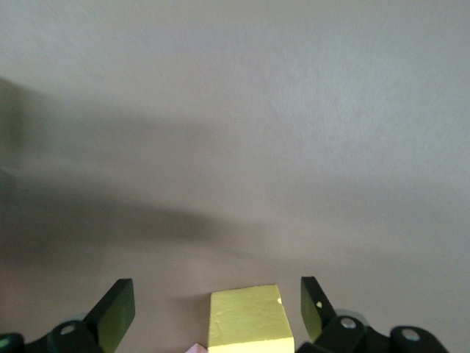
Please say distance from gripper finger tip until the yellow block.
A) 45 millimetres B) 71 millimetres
B) 71 millimetres
